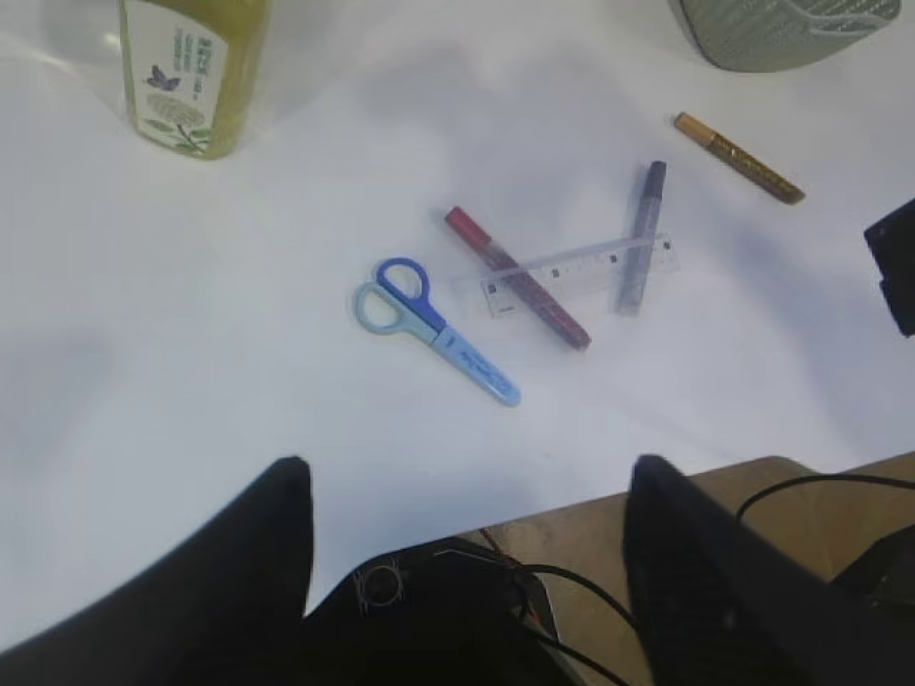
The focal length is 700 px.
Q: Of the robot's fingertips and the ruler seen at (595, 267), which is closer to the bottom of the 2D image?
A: the robot's fingertips
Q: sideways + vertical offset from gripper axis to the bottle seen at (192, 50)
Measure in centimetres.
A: left by 12.3, up by 7.1
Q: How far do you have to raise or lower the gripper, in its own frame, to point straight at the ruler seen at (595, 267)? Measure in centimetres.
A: down by 7.2
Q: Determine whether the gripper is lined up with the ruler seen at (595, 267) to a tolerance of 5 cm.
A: no
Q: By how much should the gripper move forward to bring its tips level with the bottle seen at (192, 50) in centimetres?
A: 23.6
